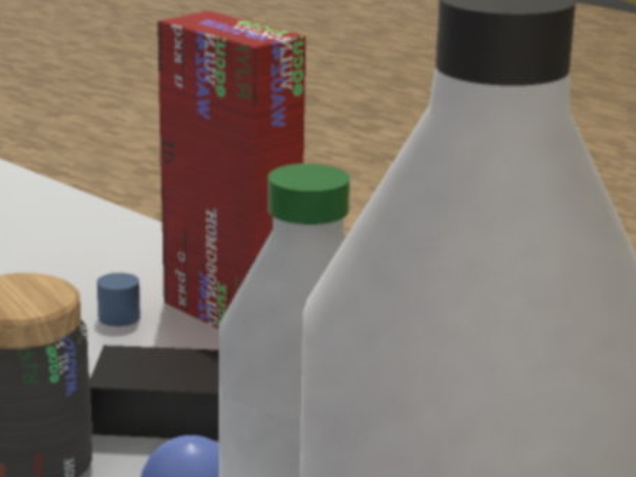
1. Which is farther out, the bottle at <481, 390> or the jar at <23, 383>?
The jar.
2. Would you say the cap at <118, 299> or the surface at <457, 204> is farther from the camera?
The cap at <118, 299>.
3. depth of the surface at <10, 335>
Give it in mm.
About 670mm.
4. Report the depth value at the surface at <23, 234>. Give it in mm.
About 1026mm.
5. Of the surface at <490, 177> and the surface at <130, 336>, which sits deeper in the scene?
The surface at <130, 336>.
